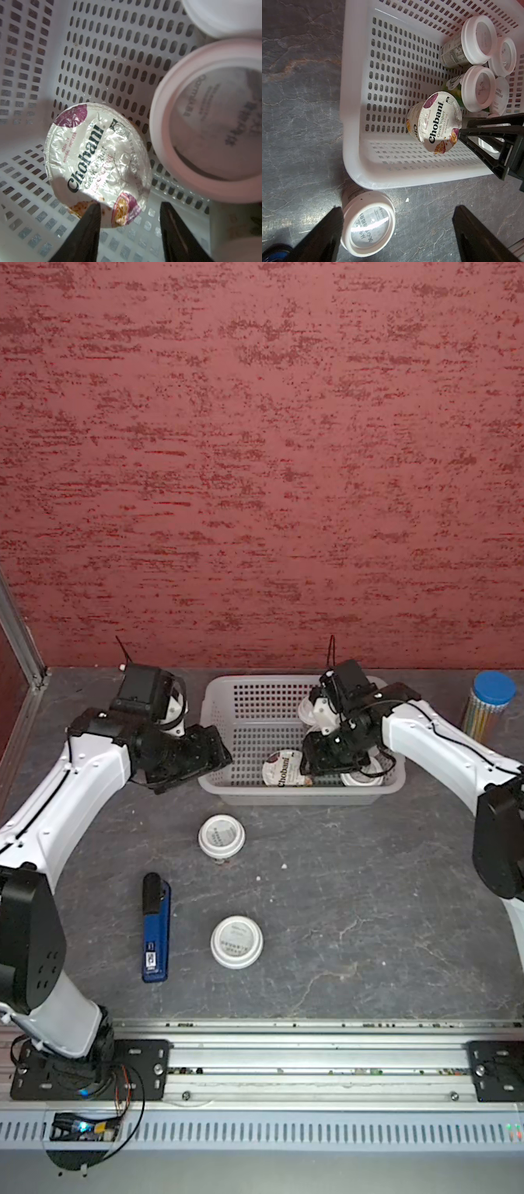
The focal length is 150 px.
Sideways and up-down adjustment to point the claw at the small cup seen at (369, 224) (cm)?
left 3.7, down 9.8
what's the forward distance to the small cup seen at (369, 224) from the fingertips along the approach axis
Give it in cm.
5.5
